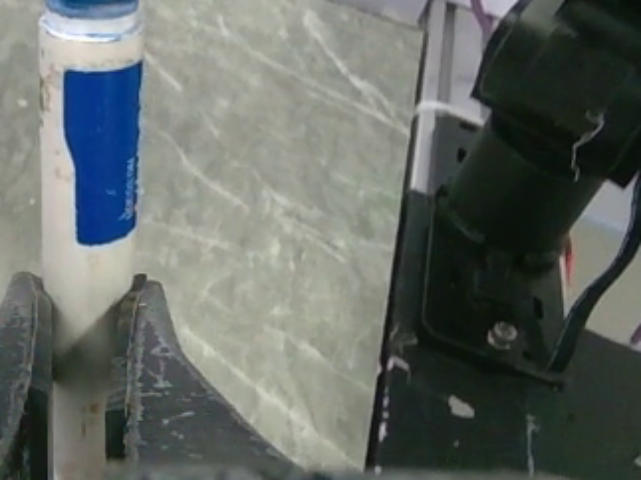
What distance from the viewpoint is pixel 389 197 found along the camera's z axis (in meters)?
0.490

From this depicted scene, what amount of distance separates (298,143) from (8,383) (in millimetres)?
416

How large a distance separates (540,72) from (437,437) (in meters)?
0.159

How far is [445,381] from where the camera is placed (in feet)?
1.306

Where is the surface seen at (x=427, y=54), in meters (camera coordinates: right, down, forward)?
(0.073, -0.133, 0.633)

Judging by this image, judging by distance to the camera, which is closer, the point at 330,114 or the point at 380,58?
the point at 330,114

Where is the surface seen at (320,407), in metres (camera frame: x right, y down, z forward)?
(-0.002, 0.068, 0.363)

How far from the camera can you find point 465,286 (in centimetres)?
43.6

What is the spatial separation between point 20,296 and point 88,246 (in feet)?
0.041

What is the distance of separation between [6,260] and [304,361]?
0.136m

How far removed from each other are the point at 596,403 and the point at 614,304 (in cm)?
7.9

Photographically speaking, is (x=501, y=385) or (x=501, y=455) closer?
(x=501, y=455)

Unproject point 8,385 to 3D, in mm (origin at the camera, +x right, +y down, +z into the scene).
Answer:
(-34, 16, 89)

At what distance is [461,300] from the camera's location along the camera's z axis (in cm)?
42.9

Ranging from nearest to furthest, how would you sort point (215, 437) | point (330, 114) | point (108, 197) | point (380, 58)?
point (215, 437) → point (108, 197) → point (330, 114) → point (380, 58)

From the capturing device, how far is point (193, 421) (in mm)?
84

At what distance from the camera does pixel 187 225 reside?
415 mm

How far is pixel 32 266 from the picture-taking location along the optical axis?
0.360 metres

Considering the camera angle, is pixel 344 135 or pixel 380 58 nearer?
pixel 344 135

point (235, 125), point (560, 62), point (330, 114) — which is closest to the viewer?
point (560, 62)

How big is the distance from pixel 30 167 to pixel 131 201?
0.301 meters

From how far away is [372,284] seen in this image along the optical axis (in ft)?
1.412

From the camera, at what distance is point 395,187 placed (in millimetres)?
499
